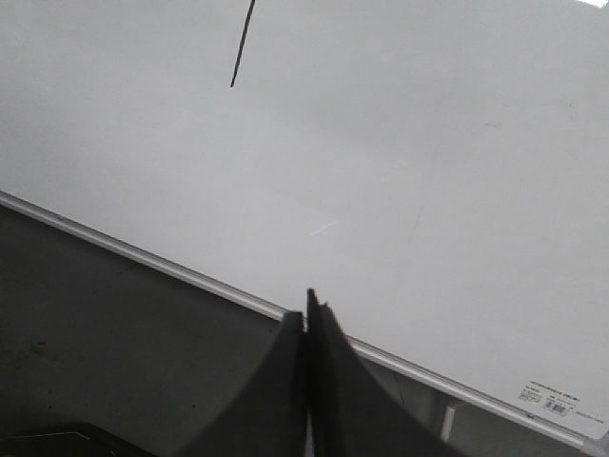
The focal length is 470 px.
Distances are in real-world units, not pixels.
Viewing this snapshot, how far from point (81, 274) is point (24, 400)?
12.22 inches

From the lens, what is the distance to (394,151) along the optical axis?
1.252 feet

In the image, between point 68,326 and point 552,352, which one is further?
point 68,326

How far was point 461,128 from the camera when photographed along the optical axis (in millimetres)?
358

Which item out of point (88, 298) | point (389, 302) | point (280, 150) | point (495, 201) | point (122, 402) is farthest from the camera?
point (88, 298)

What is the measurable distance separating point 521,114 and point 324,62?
0.151m

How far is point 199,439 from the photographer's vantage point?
0.212 ft

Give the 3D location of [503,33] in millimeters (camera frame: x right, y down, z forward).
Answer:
(138, -125, 322)

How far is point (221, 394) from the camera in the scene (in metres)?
1.119

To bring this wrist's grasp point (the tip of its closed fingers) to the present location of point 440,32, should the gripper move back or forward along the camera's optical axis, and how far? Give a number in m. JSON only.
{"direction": "forward", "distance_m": 0.217}

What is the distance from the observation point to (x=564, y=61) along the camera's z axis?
0.319 meters

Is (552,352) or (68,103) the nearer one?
(552,352)

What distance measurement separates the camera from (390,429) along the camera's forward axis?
66 millimetres

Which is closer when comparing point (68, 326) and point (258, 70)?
point (258, 70)

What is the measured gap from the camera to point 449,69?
1.123ft

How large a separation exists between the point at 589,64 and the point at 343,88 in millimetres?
168

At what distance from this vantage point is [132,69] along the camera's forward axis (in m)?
0.419

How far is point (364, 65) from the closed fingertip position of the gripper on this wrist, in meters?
0.287

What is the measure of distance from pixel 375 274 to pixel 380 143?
12.8 cm

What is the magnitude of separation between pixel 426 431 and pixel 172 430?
3.765 ft

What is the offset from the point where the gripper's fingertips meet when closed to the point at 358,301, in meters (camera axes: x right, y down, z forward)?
(0.053, 0.050, 0.343)

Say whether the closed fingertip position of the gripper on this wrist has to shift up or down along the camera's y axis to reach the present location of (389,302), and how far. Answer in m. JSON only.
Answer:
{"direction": "down", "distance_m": 0.049}

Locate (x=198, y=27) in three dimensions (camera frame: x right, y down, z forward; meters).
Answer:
(-0.084, -0.156, 0.385)

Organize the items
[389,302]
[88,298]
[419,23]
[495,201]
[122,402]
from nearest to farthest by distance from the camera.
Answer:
[419,23]
[495,201]
[389,302]
[122,402]
[88,298]

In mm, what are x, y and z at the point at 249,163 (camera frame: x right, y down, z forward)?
(-47, -49, 426)

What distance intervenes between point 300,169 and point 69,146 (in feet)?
0.794

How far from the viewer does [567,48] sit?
31.5 cm
